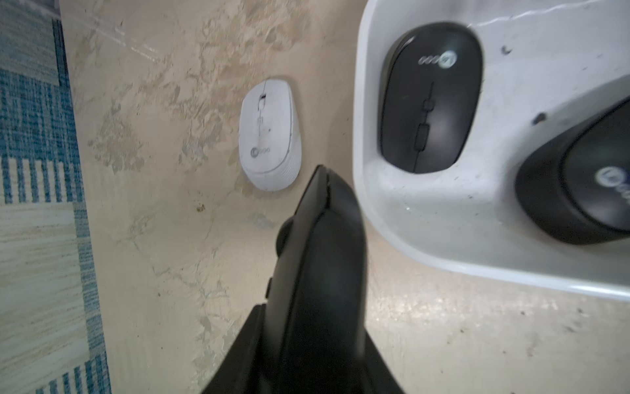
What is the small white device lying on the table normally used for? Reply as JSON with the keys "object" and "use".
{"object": "computer mouse", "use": "moving the pointer and clicking on a computer"}
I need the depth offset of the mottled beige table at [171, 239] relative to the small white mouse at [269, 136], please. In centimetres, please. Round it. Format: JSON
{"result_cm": 9}
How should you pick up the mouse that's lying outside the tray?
Grip it gently by its two long sides, without pressing on the buttons or scroll wheel.
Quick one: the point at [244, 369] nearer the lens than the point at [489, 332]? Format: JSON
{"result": true}
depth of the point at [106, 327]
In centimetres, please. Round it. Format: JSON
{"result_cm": 33}
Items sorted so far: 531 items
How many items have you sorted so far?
531 items
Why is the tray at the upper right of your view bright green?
It isn't green; it's white.
